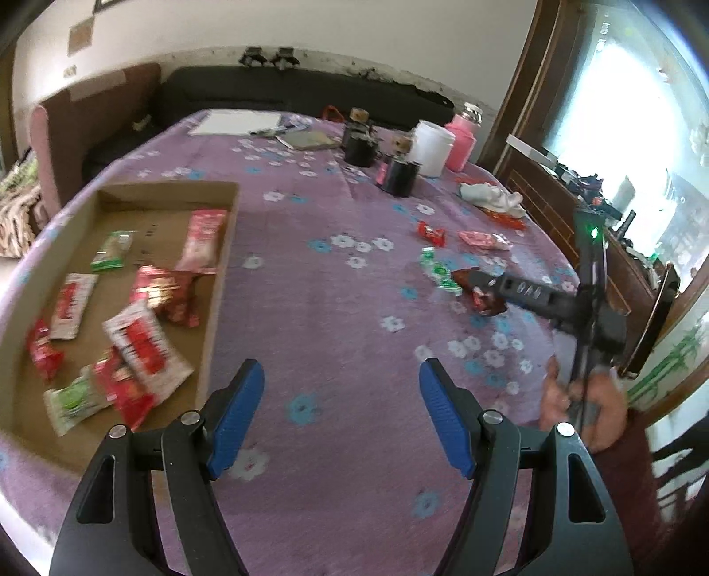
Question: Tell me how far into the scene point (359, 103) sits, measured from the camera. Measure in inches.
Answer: 49.4

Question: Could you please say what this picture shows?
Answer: A hand is holding a gripper device near small wrapped items on a purple flowered tablecloth, with a cardboard box of more packets on the left and another gripper's blue-padded fingers in the foreground.

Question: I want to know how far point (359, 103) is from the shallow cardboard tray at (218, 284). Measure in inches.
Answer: 59.0

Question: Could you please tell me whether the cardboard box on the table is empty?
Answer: No, the cardboard box has several small packets in it.

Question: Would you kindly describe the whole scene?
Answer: A table with a purple flowered cloth holds a cardboard box of small red, green and white packets, with several more wrapped items lying on the right side. Dark jars, a white container and a pink bottle stand toward the back, and a dark sofa is behind the table. A person's hand holds a black gripper on the right beside a wooden piece of furniture with a mirror, while blue-padded gripper fingers reach in from the bottom.

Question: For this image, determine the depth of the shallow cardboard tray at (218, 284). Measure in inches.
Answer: 7.1

